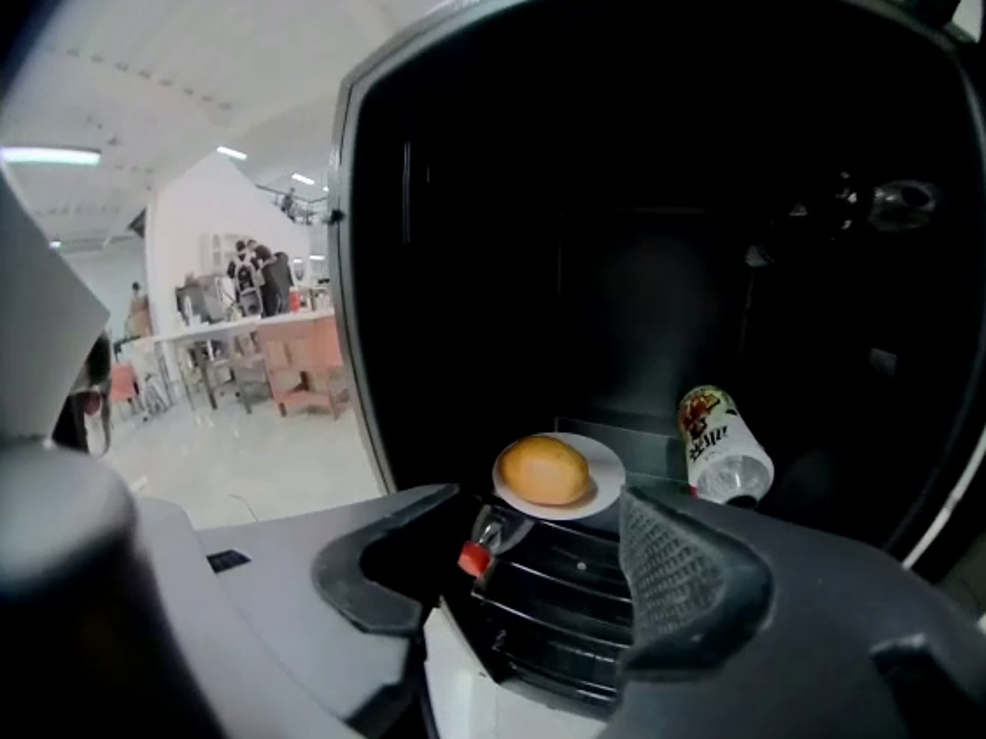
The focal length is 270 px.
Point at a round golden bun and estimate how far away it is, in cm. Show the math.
Position in the image: (545, 470)
Endpoints: (543, 436), (543, 503)
Size in pixels = 503 - 436 = 67 px
Actual size ~ 6.9 cm
Depth = focal length * actual size / size in pixels = 270 * 6.9 / 67 = 27.8 cm
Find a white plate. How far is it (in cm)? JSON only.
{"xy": [608, 473], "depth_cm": 32.0}
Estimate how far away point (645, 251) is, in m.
0.38
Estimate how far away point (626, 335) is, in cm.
43.1
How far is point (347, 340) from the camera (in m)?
0.17
